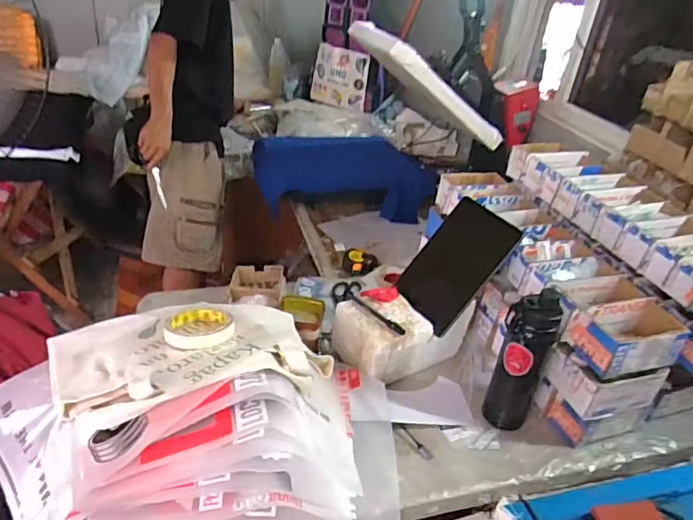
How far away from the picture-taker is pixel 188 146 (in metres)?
1.579

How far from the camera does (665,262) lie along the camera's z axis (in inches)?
36.35

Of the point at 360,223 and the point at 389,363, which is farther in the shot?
the point at 360,223

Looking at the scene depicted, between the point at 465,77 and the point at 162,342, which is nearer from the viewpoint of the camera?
the point at 162,342

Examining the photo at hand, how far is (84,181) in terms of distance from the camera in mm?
2413

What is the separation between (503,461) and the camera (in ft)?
2.913

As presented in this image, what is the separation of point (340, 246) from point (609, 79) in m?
1.147

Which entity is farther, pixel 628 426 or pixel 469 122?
pixel 469 122

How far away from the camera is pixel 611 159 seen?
127.5 centimetres

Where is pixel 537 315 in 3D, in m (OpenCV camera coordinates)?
(0.301, 0.087, 0.834)

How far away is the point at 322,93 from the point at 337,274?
143.8cm

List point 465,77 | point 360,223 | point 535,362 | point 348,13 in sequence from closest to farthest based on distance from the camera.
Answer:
point 535,362 → point 360,223 → point 465,77 → point 348,13

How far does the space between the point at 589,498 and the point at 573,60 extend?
141.1 centimetres

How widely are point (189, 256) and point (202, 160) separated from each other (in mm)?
301

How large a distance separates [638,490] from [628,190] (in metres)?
0.721

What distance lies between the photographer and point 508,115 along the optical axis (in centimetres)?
174.0

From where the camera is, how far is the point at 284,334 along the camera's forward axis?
30.97 inches

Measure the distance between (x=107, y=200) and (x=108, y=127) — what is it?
0.339 m

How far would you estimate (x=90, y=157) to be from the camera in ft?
7.992

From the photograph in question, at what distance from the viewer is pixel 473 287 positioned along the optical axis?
979 millimetres

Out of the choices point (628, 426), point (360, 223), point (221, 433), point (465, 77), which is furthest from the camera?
point (465, 77)

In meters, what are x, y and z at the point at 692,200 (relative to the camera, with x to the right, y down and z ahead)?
(0.715, -0.122, 1.088)

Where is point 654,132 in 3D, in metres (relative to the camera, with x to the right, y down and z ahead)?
(0.702, -0.292, 1.203)
